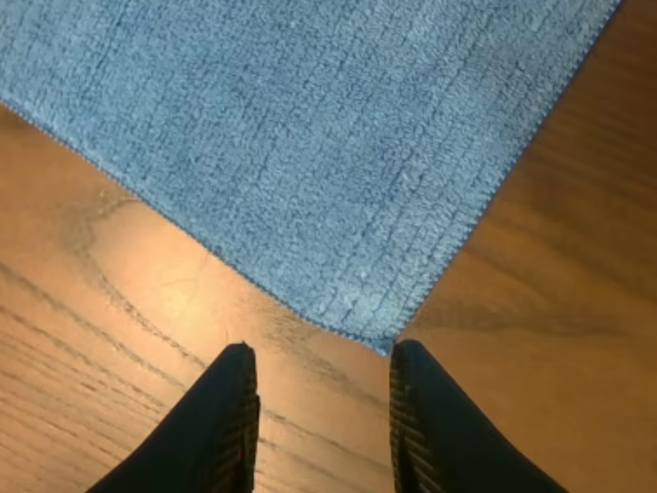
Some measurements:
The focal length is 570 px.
The tool-frame vertical offset from the gripper line to the blue cloth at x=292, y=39 comes out to 33mm up.
The approach-axis offset between the TCP and the blue cloth is 130mm.
